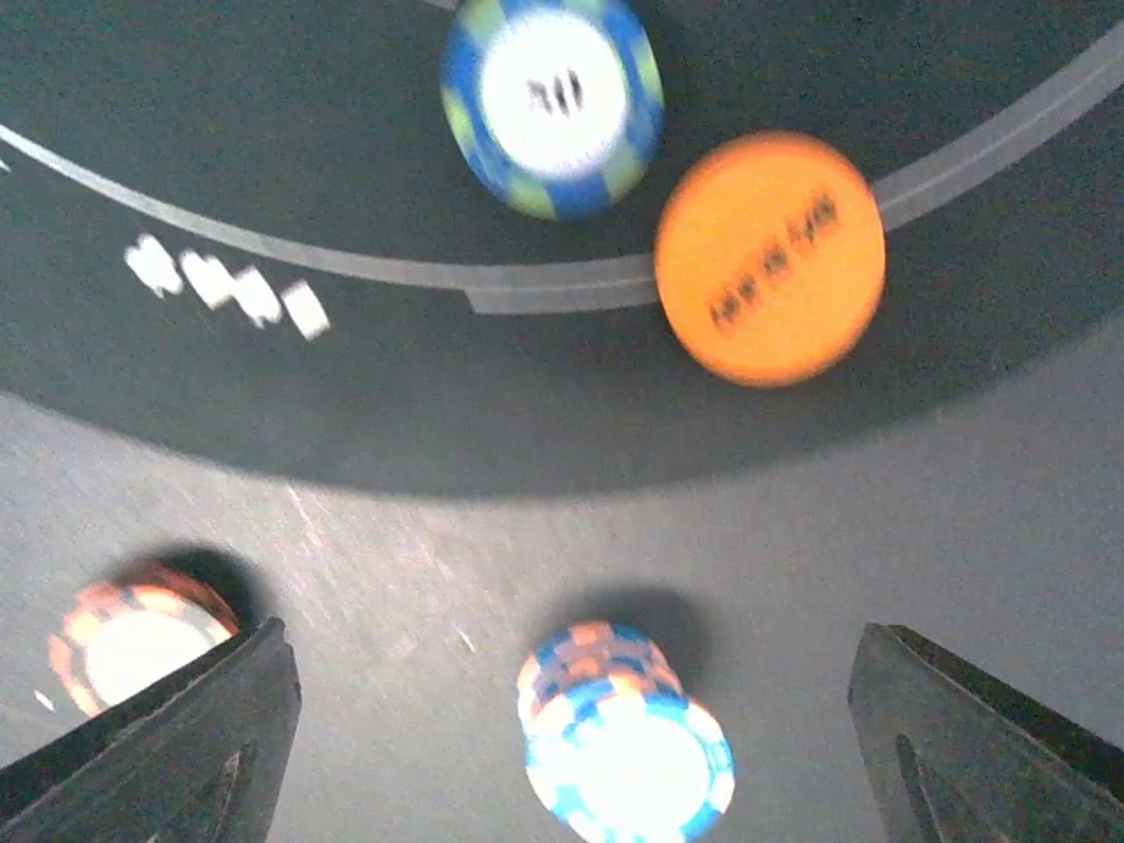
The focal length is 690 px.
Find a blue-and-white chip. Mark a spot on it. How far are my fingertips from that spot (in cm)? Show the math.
Where the fingertips would meet: at (574, 663), depth: about 9.6 cm
Blue-and-white chip: at (552, 92), depth: about 12.7 cm
Forward = object depth - fingertip depth = 12.7 - 9.6 = 3.1 cm
Right of the fingertips: about -0.3 cm
Down from the fingertips: about -9.5 cm
Total distance = sqrt(forward^2 + right^2 + down^2) = sqrt(3.1^2 + (-0.3)^2 + (-9.5)^2) = 10.0 cm
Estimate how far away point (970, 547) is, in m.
0.170
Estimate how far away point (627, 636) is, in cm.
16.8
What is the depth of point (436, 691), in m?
0.173
